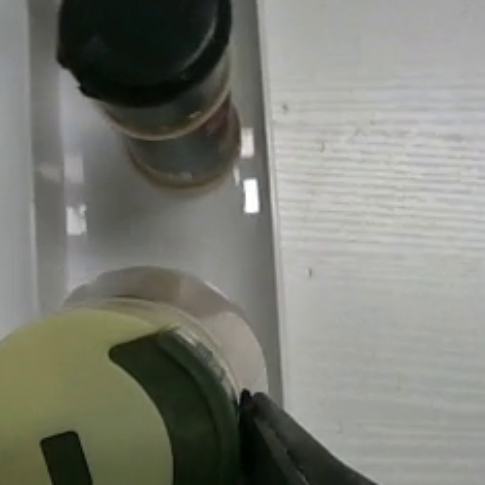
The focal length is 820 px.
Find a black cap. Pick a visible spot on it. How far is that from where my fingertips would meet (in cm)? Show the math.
Where the fingertips would meet: at (105, 413), depth ≈ 14.9 cm
Black cap: at (145, 7), depth ≈ 18.4 cm
Forward = object depth − fingertip depth = 18.4 − 14.9 = 3.5 cm
Right of the fingertips ≈ 0.8 cm
Down from the fingertips ≈ -8.7 cm
Total distance = √(forward² + right² + down²) = √(3.5² + 0.8² + (-8.7)²) = 9.4 cm
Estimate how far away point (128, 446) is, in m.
0.13
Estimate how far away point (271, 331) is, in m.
0.28
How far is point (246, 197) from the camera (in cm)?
28.3
